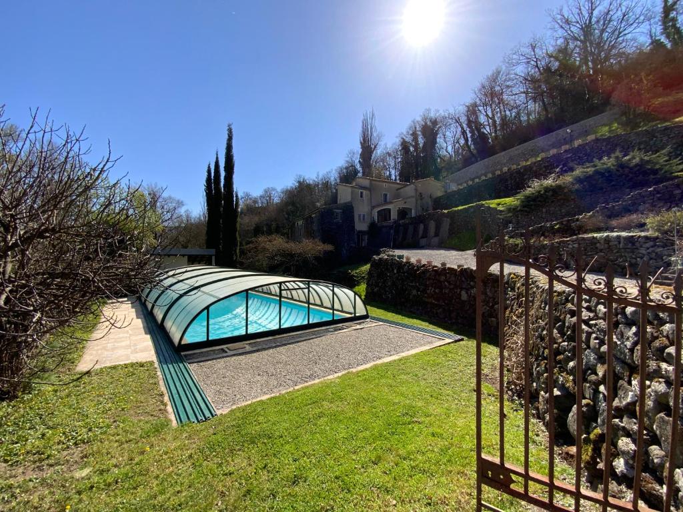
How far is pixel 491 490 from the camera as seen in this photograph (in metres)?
2.92

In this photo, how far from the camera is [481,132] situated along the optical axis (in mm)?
36906

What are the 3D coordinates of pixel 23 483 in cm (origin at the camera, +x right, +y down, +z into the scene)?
(-323, 231, 310)

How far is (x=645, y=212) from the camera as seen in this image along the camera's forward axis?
1086 cm

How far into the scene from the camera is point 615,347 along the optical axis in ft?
9.98

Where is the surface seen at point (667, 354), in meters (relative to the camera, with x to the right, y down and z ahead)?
(2.65, 0.80, 2.48)

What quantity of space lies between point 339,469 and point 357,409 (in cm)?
132

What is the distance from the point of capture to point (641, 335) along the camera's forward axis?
6.12 feet

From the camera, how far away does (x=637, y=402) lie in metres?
2.70

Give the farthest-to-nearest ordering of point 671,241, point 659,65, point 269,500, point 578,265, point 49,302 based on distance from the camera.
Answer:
1. point 659,65
2. point 671,241
3. point 49,302
4. point 269,500
5. point 578,265

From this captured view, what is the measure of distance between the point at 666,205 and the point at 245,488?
14916 millimetres

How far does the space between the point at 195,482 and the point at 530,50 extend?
41.7 meters

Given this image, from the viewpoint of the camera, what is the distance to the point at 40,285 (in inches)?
130

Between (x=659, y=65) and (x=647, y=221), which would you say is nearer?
(x=647, y=221)

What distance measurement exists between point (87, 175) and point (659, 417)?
561 cm

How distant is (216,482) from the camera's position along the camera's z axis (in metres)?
3.06

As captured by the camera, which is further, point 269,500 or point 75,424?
point 75,424

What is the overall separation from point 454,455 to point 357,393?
197cm

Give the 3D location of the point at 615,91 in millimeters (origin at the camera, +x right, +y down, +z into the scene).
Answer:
(20308, -12195, 22625)

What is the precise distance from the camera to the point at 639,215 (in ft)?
35.1

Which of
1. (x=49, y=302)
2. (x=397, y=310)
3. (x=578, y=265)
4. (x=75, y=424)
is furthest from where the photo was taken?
(x=397, y=310)

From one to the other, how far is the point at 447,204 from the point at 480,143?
13638mm

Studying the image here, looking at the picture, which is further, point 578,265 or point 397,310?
point 397,310
